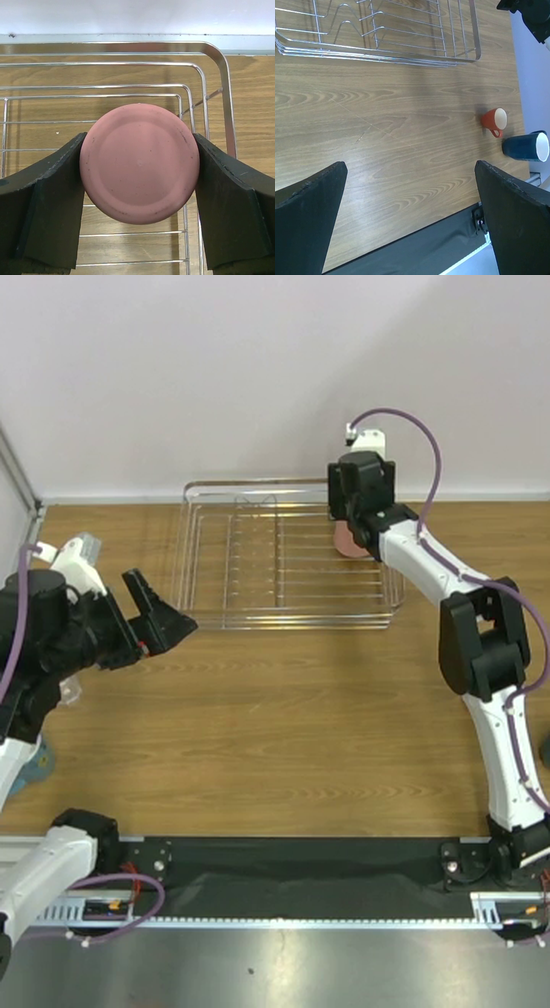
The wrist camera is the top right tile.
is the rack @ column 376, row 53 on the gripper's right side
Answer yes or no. no
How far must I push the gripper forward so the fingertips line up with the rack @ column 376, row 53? 34.7 cm
